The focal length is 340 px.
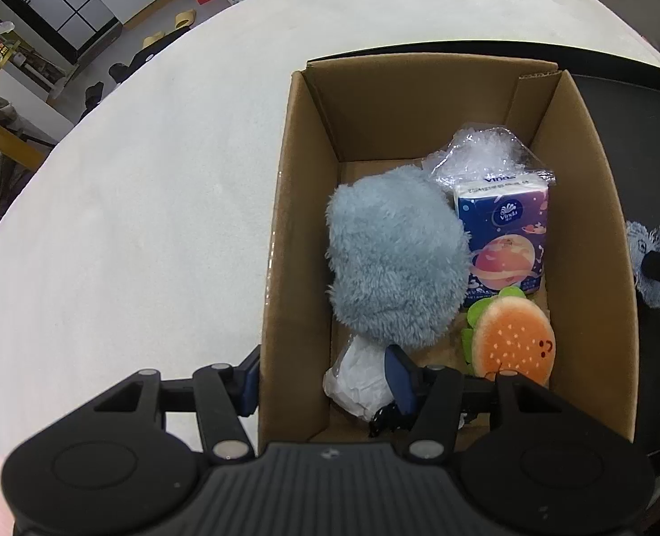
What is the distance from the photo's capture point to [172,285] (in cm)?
25.5

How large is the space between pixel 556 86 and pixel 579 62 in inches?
5.63

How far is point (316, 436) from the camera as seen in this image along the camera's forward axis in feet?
0.506

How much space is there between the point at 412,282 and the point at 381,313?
1.8 centimetres

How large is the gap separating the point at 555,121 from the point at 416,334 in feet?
0.442

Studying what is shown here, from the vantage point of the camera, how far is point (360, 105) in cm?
17.0

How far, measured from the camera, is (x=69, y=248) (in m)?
0.329

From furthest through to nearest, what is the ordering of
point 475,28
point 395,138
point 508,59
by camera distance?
point 475,28, point 395,138, point 508,59

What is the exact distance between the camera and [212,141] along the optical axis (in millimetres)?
293

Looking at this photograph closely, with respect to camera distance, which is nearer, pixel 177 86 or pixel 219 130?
pixel 219 130

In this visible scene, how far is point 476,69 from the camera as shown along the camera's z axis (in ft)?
0.440

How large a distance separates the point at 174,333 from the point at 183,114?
24.4cm

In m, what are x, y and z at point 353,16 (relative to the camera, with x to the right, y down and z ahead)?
(0.027, -0.286, 0.301)

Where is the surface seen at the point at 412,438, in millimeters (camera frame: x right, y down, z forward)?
(18, 36, 63)

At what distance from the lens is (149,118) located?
0.349 m

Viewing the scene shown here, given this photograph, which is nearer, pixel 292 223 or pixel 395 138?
pixel 292 223

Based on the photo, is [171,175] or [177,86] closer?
[171,175]

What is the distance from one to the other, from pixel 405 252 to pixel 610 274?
0.091 m

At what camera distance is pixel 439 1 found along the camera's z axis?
0.276 meters

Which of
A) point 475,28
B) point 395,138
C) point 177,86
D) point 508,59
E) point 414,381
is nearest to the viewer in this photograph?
point 414,381

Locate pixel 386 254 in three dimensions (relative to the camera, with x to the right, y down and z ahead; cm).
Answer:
(2.2, -0.5, 12.7)

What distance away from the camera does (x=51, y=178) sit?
0.414 m

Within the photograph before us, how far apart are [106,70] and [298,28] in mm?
2007
